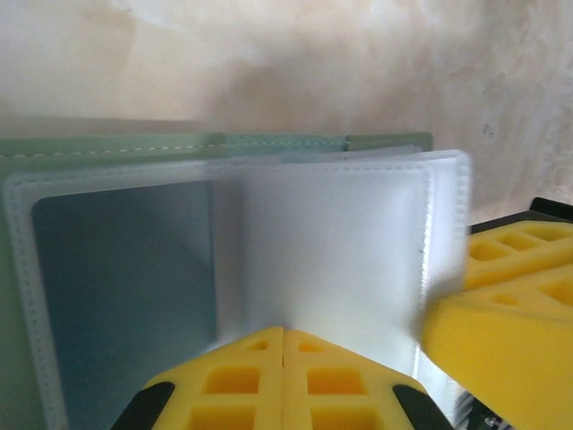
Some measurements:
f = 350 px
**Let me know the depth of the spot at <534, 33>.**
7.7 in.

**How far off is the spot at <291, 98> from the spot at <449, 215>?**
2.1 in.

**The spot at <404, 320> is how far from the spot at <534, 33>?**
8.0 in.

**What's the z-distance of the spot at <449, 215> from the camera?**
3.2 in.

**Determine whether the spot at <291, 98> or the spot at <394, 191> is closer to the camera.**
The spot at <394, 191>.

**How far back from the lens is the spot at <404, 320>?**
3.4 in.

